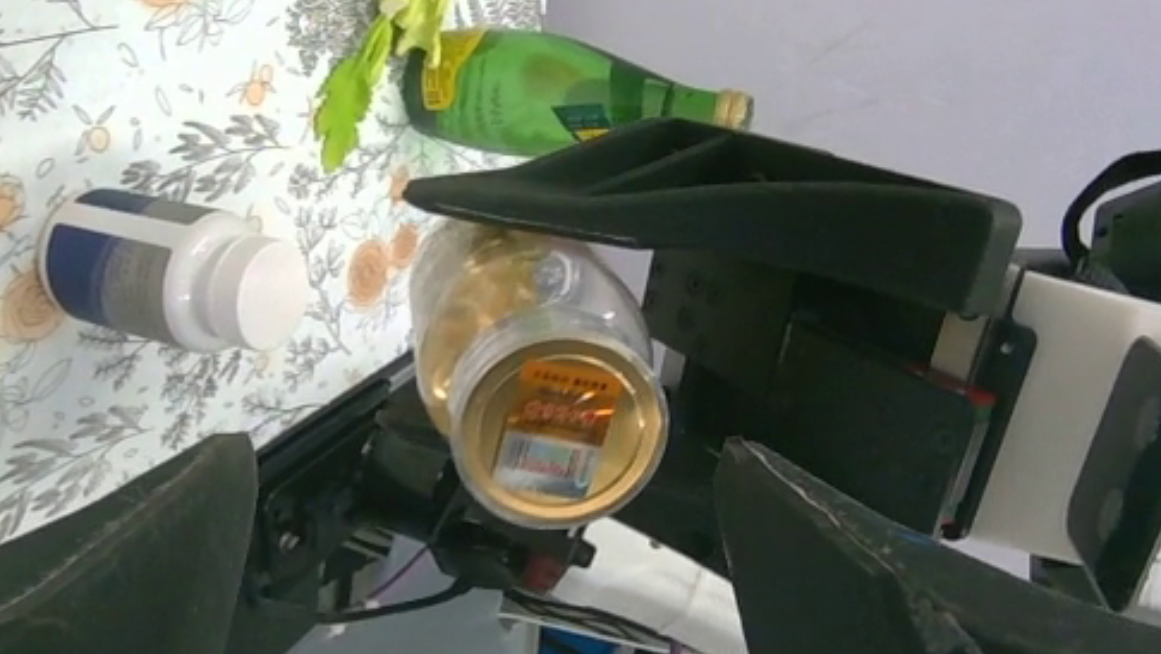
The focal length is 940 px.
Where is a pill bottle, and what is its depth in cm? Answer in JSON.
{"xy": [180, 276], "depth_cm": 30.6}
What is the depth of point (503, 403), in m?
0.17
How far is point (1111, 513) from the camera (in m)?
0.17
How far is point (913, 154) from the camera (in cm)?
64.2
